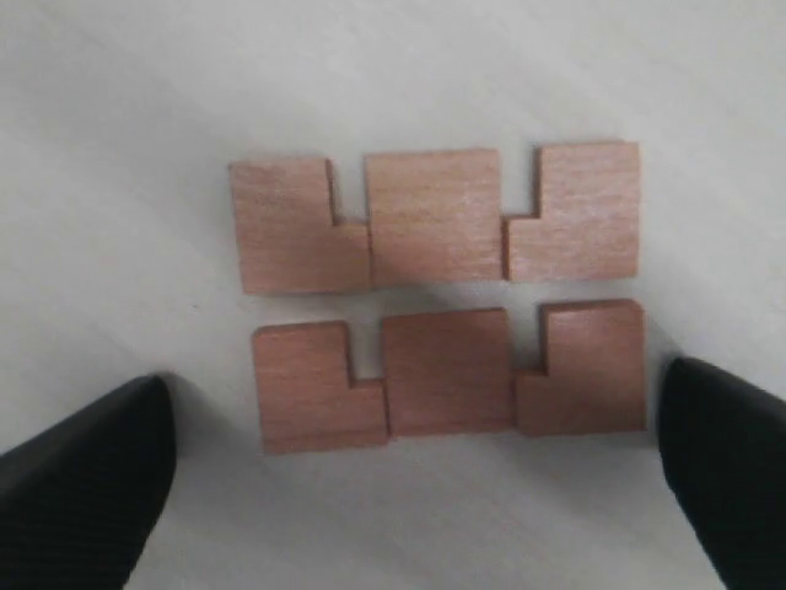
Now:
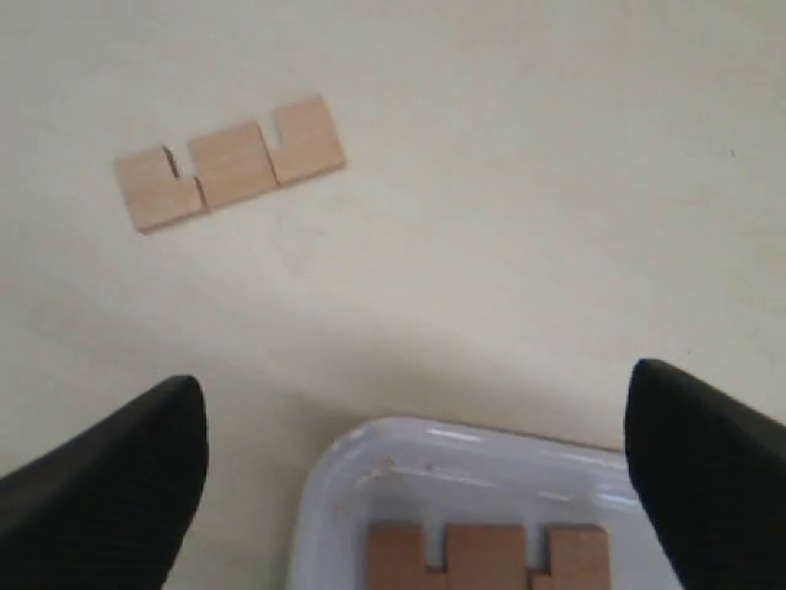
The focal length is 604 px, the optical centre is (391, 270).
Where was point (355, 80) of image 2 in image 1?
[699, 97]
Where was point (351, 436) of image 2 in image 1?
out of view
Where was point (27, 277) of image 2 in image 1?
[41, 301]
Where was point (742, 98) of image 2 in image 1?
out of view
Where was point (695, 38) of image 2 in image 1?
out of view
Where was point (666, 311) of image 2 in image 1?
out of view
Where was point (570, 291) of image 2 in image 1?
out of view
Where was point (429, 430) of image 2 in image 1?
out of view
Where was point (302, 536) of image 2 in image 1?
out of view
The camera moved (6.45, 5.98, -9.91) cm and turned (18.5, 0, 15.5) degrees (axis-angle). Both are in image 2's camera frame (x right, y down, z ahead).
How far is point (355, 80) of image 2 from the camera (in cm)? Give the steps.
Match in image 1: (699, 97)
Lens distortion: small
With the camera's turn undone = (699, 97) rotated by (-18.5, 0, -15.5) degrees = (653, 223)
Disparity in x = 653 − 355 = 298 px
Pixels from centre = 653 − 391 = 262 px
Depth = (focal length × move right − pixels from centre × move ahead) ÷ disparity = (604 × 6.45 − 262 × (-9.91)) ÷ 298 = (3895.8 − (-2596.42)) ÷ 298 = 6492.22 ÷ 298 = 21.8 cm
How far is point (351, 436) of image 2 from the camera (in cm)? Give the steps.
Match in image 1: out of view, so can't triangulate
Estimated depth ≈ 19.6 cm
